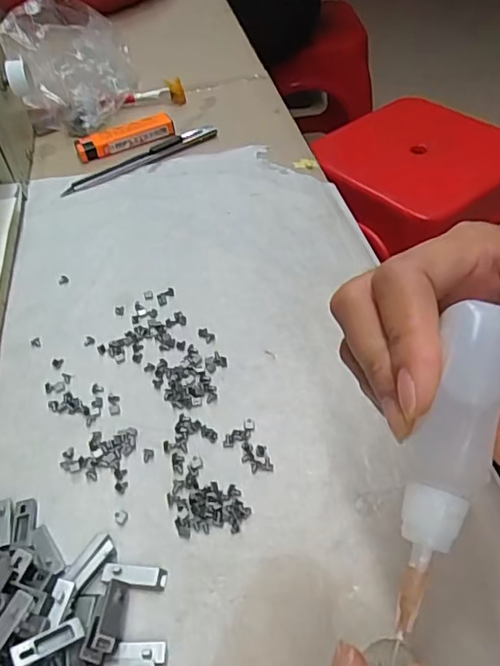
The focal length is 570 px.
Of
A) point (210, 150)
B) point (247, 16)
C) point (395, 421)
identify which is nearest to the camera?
point (395, 421)

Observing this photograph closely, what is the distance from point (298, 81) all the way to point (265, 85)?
2.420 ft

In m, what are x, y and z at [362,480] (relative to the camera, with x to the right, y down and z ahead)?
(0.049, 0.064, 0.249)

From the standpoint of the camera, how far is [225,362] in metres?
0.30

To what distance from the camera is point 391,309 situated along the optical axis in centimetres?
16.3

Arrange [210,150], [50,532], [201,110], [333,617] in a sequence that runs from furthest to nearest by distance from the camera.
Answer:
[201,110] > [210,150] > [50,532] > [333,617]

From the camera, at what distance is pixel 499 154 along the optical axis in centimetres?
84.9

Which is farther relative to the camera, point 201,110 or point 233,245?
point 201,110

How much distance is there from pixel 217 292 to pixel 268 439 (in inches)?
4.09

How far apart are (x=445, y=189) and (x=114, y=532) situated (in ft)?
2.32

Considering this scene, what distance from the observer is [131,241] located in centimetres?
37.1

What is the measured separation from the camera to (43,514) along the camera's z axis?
0.817 ft

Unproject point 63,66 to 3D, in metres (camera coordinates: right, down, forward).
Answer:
(-0.150, -0.216, 0.444)

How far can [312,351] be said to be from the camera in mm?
299

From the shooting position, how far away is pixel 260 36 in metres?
1.08

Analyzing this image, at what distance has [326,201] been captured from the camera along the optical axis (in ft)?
1.25

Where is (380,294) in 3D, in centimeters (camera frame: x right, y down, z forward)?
(3.8, -1.2, 16.6)

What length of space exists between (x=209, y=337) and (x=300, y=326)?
50 mm

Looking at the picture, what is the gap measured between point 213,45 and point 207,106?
19.6 centimetres

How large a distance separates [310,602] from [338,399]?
0.09 m

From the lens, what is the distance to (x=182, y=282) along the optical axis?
1.121ft

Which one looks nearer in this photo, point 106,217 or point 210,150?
point 106,217

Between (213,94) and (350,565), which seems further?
(213,94)
